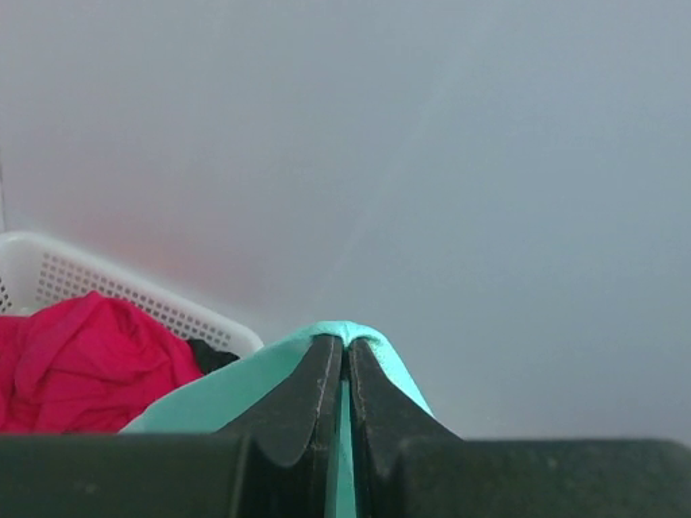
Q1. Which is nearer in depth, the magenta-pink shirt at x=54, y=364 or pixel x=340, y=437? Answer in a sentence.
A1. From the camera's viewpoint, the closer of the magenta-pink shirt at x=54, y=364 and pixel x=340, y=437 is pixel x=340, y=437.

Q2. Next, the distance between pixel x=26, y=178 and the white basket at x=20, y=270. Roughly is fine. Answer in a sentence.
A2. The direct distance between pixel x=26, y=178 and the white basket at x=20, y=270 works out to 13 cm.

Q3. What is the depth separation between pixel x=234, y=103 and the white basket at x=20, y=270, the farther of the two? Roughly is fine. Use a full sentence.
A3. The distance from the camera to the white basket at x=20, y=270 minus the distance to pixel x=234, y=103 comes out to 16 cm.

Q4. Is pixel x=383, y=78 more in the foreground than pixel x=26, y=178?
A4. yes

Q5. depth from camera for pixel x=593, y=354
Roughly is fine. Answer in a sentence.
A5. From the viewpoint of this photo, pixel x=593, y=354 is 59 cm away.

